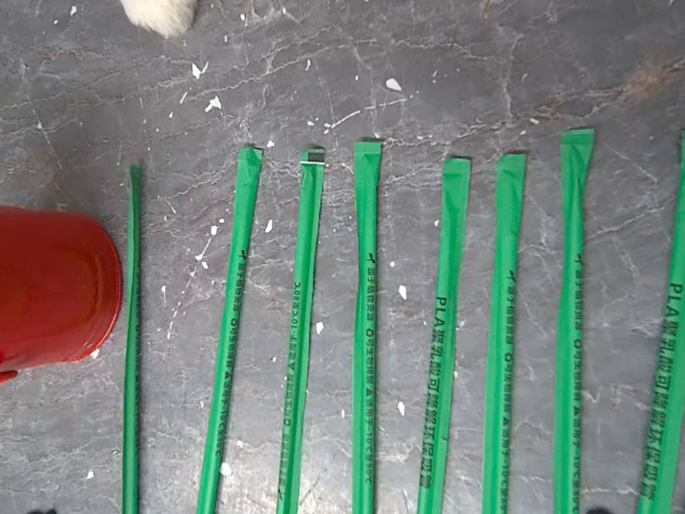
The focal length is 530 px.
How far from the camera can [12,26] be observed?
1.216 ft

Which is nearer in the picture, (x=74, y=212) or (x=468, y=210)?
(x=468, y=210)

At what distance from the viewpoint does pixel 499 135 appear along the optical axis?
271mm

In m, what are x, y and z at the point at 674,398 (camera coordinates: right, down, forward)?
(0.147, 0.058, 0.244)

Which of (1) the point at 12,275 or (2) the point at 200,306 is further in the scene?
(2) the point at 200,306

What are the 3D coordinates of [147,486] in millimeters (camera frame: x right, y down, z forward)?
(-119, 130, 327)

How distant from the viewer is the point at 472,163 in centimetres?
27.4

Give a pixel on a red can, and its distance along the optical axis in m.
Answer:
[23,291], 0.268 m

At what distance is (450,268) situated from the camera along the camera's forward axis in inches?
10.84

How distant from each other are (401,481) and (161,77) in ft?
0.866

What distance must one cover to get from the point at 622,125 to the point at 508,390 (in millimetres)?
131

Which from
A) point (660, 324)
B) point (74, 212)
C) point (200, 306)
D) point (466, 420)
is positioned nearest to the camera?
point (660, 324)

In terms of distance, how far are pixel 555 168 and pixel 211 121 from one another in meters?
0.197

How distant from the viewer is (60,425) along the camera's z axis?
348 millimetres

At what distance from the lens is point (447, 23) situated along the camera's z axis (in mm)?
279

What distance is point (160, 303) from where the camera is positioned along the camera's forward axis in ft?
1.074

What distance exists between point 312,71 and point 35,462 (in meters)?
0.298

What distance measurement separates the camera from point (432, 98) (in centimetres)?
28.1
